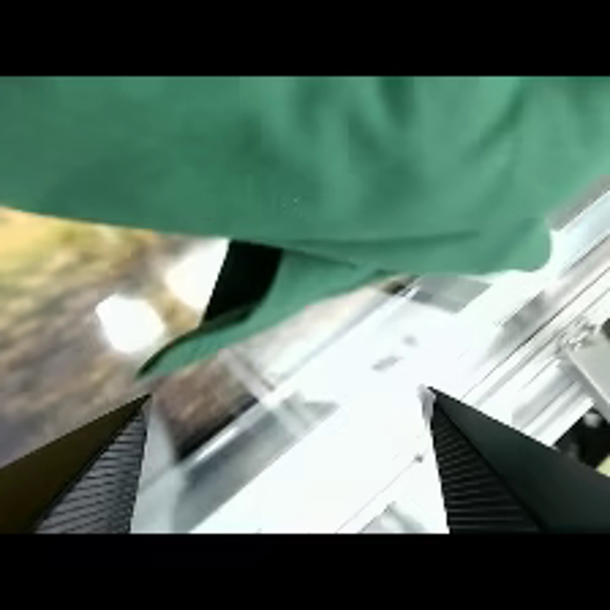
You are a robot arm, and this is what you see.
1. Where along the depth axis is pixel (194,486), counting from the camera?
32.1 cm
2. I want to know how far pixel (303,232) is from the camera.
27.6 cm
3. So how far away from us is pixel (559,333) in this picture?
46.8 cm
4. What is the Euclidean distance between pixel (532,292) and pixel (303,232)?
21.4 cm
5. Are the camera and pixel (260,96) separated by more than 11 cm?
yes
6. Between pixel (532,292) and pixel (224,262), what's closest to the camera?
pixel (224,262)
